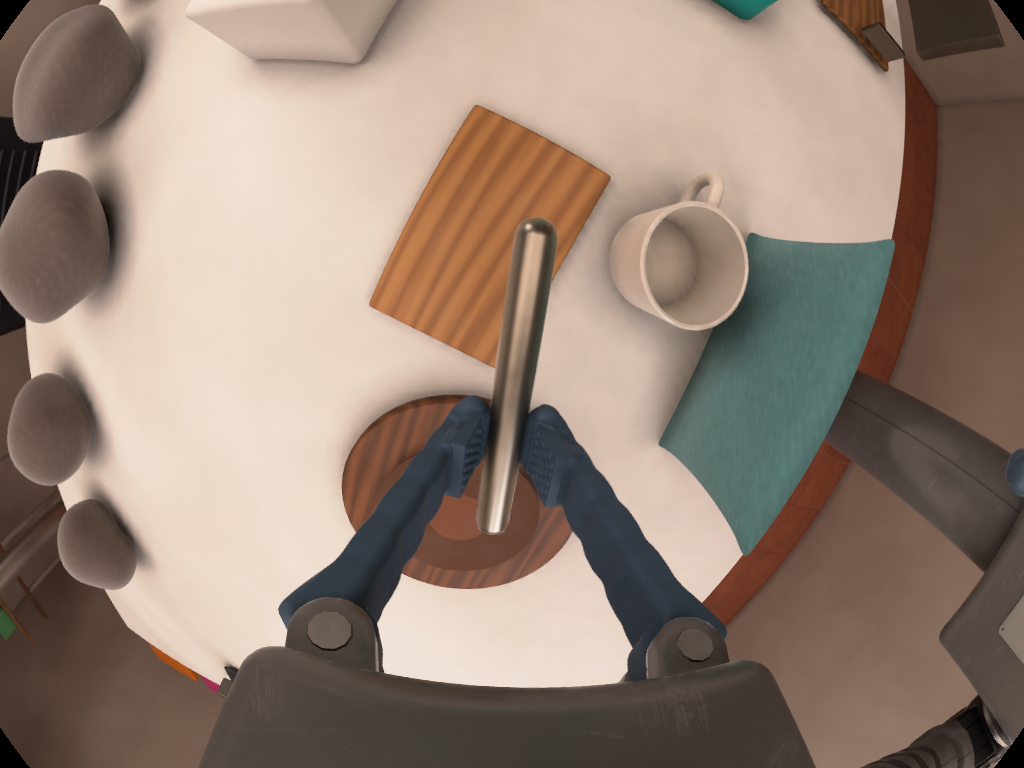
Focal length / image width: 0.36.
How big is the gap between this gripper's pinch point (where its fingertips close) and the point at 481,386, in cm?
13.6

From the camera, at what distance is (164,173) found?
0.696 ft

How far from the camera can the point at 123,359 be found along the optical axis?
27.1cm

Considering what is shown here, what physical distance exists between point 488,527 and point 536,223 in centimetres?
14.7

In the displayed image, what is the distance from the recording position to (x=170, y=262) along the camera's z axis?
245mm

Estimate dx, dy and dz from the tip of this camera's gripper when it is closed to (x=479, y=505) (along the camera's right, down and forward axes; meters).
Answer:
(-0.014, 0.040, 0.008)

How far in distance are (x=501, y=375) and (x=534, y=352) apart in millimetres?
17

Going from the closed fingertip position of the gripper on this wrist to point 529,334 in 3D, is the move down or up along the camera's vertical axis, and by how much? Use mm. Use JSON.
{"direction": "up", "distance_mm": 42}

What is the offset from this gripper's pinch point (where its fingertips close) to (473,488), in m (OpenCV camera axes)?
(-0.030, 0.068, 0.138)

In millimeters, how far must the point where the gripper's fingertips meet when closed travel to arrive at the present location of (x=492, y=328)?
127

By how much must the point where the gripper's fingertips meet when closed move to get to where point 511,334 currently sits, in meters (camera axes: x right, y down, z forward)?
(0.003, -0.042, -0.026)

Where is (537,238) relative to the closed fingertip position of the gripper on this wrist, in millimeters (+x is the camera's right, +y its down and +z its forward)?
(13, -78, -40)

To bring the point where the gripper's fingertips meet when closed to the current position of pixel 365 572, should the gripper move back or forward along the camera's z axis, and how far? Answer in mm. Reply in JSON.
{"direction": "back", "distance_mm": 101}

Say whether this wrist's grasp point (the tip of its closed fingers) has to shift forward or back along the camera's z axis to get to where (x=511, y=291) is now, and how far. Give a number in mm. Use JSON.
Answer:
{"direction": "back", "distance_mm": 30}

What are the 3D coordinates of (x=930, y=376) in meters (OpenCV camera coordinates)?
(2.005, -0.036, 0.955)

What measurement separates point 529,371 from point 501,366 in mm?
12

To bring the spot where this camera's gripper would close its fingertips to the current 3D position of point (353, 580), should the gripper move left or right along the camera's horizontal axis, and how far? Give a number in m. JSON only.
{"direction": "left", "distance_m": 0.033}

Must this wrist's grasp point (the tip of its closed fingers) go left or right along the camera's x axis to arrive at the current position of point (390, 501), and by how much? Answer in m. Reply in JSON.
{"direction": "left", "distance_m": 0.032}

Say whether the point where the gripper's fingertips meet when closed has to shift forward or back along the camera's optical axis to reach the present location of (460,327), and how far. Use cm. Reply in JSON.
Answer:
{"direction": "forward", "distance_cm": 10.7}

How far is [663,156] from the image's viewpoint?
249 mm
